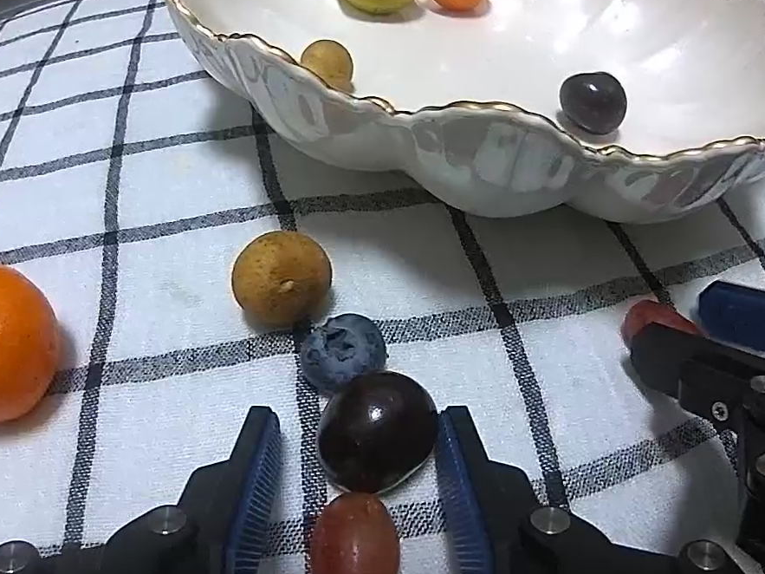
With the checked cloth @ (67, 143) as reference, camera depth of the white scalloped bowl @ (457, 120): closer.
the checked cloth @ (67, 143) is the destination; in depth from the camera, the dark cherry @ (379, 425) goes farther
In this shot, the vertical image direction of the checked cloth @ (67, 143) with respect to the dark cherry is up.
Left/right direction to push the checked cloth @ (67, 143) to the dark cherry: right.
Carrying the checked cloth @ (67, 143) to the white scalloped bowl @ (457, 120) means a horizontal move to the right in the frame.
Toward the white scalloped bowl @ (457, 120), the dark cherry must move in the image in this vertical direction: up.
